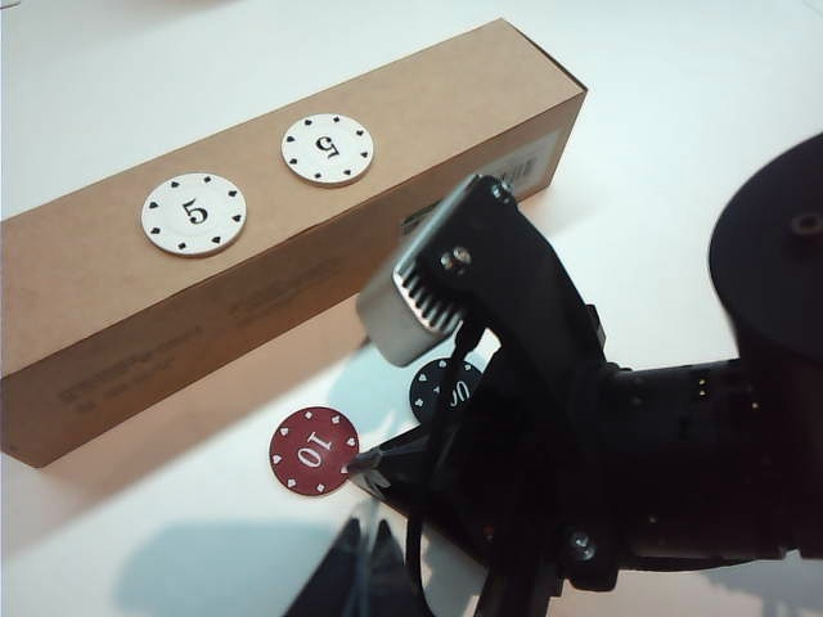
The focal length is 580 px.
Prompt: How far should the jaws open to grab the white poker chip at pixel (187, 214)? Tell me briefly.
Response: The white poker chip at pixel (187, 214) measures 3.8 centimetres across.

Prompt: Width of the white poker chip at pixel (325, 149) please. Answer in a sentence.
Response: Width-wise, the white poker chip at pixel (325, 149) comes in at 3.8 centimetres.

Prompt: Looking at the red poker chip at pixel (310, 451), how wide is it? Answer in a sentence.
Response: From the image, the width of the red poker chip at pixel (310, 451) is estimated at 3.4 centimetres.

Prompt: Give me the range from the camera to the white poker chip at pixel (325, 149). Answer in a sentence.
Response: The range from the camera to the white poker chip at pixel (325, 149) is 24.7 centimetres.

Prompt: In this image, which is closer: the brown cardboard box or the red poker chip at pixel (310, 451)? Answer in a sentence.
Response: Of the red poker chip at pixel (310, 451) and the brown cardboard box, the one nearer the lens is the brown cardboard box.

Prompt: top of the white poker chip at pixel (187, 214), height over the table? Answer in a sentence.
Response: The top of the white poker chip at pixel (187, 214) is 6.9 centimetres above the table.

